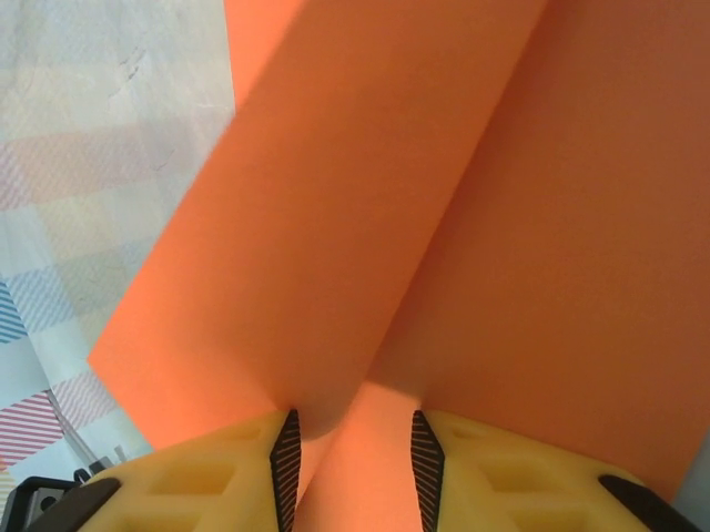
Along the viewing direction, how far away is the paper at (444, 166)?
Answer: 6.6 cm.
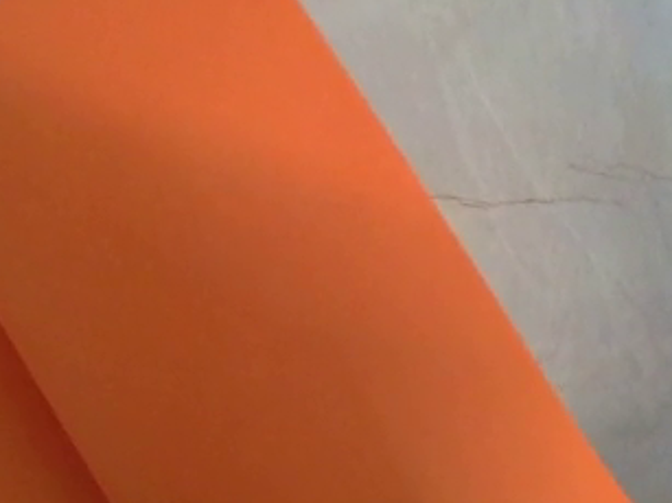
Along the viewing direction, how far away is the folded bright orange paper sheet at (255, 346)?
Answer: 9.6 cm.
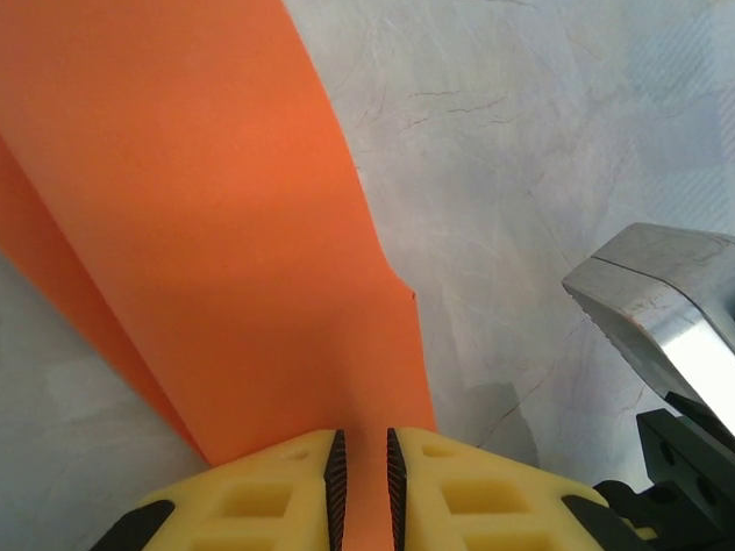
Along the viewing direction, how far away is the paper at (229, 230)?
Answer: 8.1 cm.
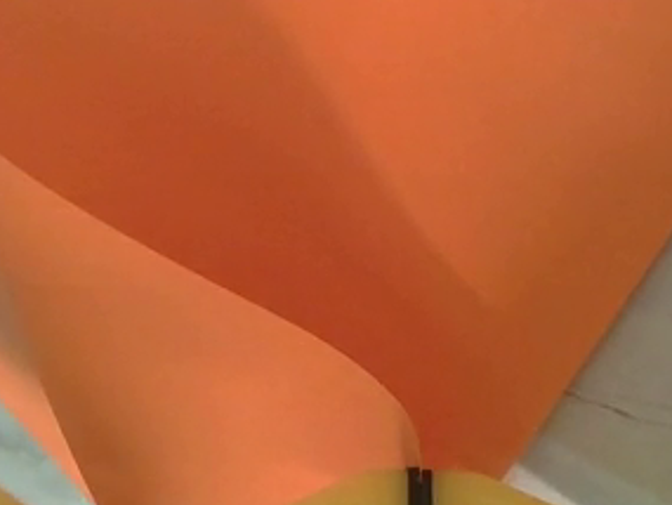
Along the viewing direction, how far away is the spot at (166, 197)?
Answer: 11.4 cm.
